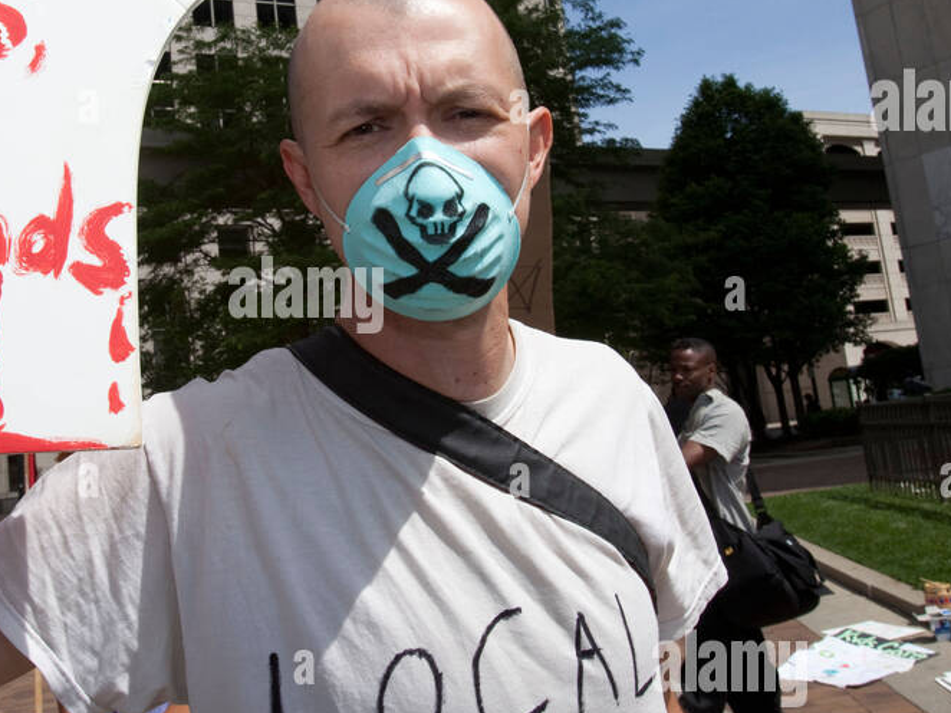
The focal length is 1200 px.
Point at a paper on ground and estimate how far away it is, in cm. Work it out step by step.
Pixel: (849, 659)
Edge pixels: (779, 669), (933, 651)
Span in the image = √((933 − 779)² + (669 − 651)²) = 155 px
Real span ≈ 51.8 cm
Distance = focal length × real span ÷ span in the image = 1200 × 51.8 ÷ 155 = 401.0 cm
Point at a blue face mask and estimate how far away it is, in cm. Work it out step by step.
Pixel: (431, 233)
Edge pixels: (364, 180), (503, 286)
Span in the image = √((503 − 364)² + (286 − 180)²) = 175 px
Real span ≈ 14.2 cm
Distance = focal length × real span ÷ span in the image = 1200 × 14.2 ÷ 175 = 97.4 cm
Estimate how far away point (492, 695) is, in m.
0.885
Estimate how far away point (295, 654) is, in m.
0.879
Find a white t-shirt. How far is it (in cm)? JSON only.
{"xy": [381, 634], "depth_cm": 87.9}
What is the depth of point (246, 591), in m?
0.893
